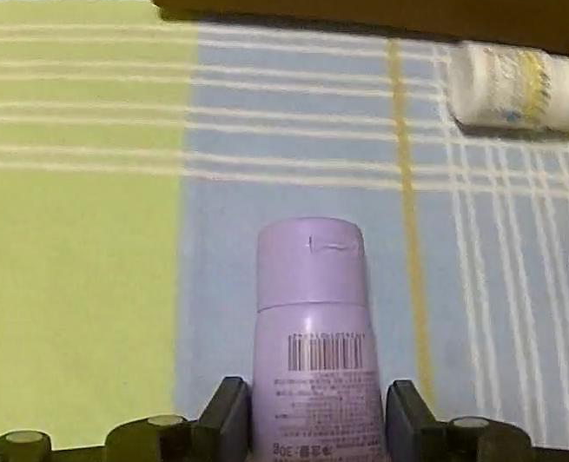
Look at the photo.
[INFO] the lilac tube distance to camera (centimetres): 14.3
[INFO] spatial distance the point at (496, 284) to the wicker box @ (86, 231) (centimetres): Wicker box not found.
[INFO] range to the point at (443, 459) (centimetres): 10.2
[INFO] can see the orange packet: 0.
